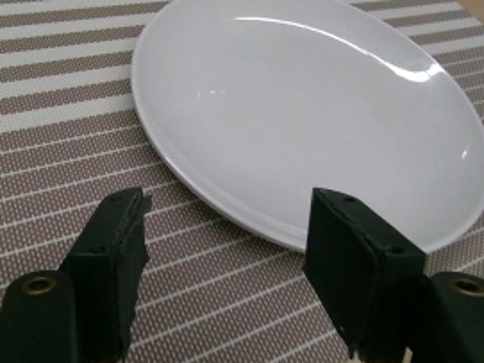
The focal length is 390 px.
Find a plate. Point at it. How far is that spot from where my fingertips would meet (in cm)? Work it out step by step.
Where the fingertips would meet: pixel (227, 226), depth ≈ 11.4 cm
Plate: pixel (295, 101), depth ≈ 23.1 cm
Ahead = object depth − fingertip depth = 23.1 − 11.4 = 11.7 cm
Right of the fingertips ≈ 5.0 cm
Down from the fingertips ≈ -6.7 cm
Straight-line distance = √(ahead² + right² + down²) = √(11.7² + 5.0² + (-6.7)²) = 14.4 cm
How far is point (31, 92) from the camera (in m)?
0.201
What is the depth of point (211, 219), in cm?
18.0
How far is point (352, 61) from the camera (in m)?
0.260
